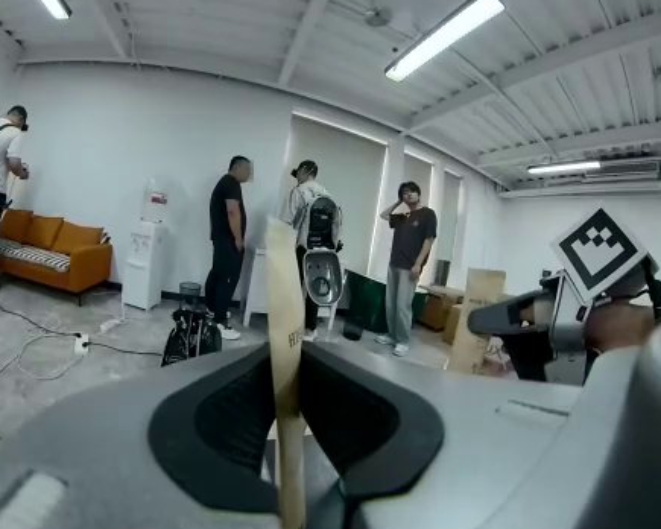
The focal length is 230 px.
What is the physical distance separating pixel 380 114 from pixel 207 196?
98.92 inches

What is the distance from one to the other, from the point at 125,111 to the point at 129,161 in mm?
642

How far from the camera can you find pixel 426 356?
2350 millimetres

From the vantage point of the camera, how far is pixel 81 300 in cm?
142.0

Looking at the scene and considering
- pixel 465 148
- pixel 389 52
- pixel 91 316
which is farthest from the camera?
pixel 465 148

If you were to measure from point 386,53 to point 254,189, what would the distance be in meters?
2.06

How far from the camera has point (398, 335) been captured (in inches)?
93.60

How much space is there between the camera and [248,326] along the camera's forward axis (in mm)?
2190

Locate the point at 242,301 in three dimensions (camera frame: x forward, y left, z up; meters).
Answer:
(2.532, 1.003, -0.451)

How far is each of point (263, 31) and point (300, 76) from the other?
2.520ft

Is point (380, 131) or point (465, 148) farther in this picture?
point (465, 148)

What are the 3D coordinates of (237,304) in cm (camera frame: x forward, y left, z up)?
(258.5, 108.2, -50.1)

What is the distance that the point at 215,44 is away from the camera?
1.59m

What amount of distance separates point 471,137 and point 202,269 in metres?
4.36

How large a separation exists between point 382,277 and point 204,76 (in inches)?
142.45

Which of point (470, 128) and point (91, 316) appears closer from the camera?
point (91, 316)

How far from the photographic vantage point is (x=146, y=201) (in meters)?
1.73

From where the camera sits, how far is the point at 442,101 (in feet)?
7.80

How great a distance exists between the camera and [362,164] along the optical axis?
3.12 meters

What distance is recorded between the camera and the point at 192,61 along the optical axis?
168.1cm

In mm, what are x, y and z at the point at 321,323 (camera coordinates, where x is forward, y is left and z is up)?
(2719, 98, -692)

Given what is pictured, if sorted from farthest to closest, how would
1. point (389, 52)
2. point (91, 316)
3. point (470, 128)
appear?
1. point (470, 128)
2. point (389, 52)
3. point (91, 316)

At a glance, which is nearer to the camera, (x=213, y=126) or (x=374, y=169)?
(x=213, y=126)
